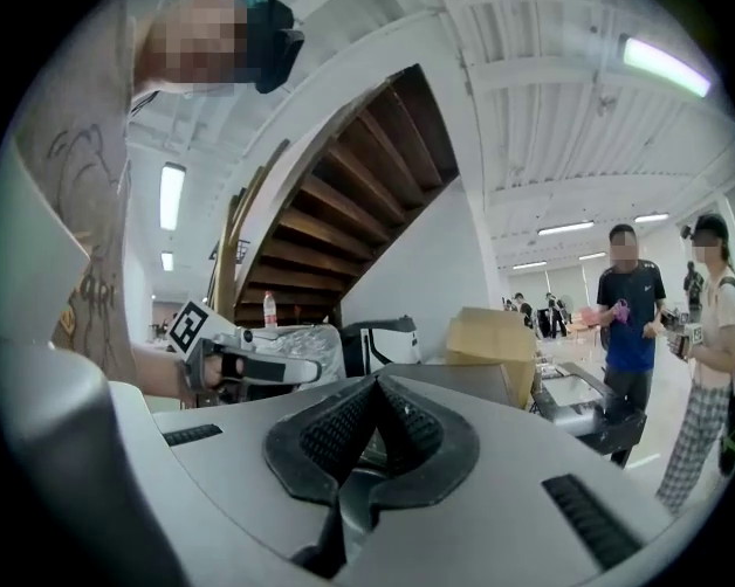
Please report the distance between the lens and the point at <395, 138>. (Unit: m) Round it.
1.0
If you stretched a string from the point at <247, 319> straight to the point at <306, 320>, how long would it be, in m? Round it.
0.7
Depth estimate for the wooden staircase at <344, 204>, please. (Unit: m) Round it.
1.3
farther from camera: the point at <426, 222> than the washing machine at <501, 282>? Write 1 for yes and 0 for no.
no washing machine visible
